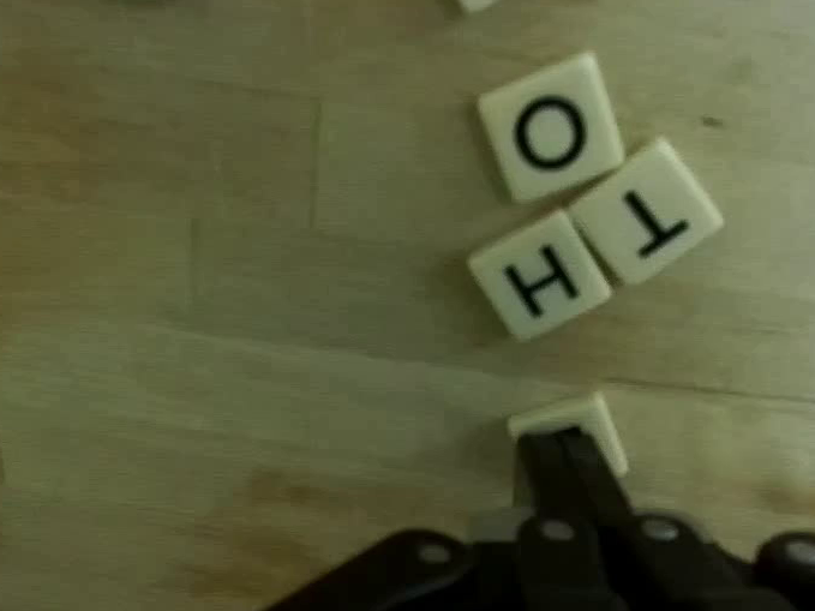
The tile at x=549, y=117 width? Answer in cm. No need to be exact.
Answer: Around 2 cm, I'd say.
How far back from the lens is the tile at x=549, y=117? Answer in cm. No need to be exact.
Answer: It's 14 cm away.
